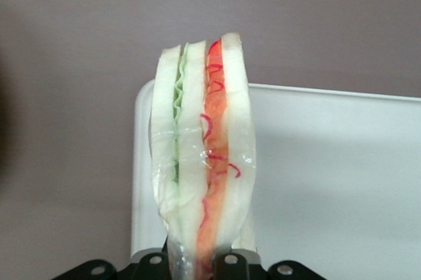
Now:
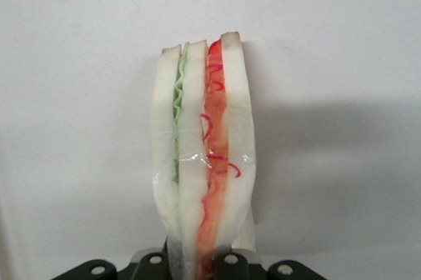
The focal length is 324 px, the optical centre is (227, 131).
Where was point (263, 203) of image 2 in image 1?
[315, 243]
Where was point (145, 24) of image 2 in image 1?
[266, 126]
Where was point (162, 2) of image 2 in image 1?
[279, 115]
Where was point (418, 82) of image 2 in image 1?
[419, 184]
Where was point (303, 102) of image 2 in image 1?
[351, 186]
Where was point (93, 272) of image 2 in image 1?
on the gripper
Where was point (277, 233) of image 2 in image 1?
[320, 263]
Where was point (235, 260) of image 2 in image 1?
on the gripper
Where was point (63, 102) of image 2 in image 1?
hidden
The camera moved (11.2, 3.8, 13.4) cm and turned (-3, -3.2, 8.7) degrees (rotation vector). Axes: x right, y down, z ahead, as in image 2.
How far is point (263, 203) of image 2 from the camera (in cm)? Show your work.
In image 1: (315, 243)
Lens distortion: small
With the camera's turn undone = (315, 243) rotated by (3, 3.2, -8.7) degrees = (348, 210)
Disparity in x = 348 − 263 = 85 px
Pixels from centre = 348 − 227 = 121 px
Depth = (focal length × move right − pixels from centre × move ahead) / disparity = (324 × 11.2 − 121 × 13.4) / 85 = (3628.8 − 1621.4) / 85 = 2007.4 / 85 = 23.6 cm
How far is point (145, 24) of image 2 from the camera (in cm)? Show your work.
In image 1: (266, 126)
Lens distortion: small
With the camera's turn undone = (266, 126) rotated by (3, 3.2, -8.7) degrees = (282, 102)
Disparity in x = 282 − 145 = 137 px
Pixels from centre = 282 − 227 = 55 px
Depth = (focal length × move right − pixels from centre × move ahead) / disparity = (324 × 11.2 − 55 × 13.4) / 137 = (3628.8 − 737) / 137 = 2891.8 / 137 = 21.1 cm
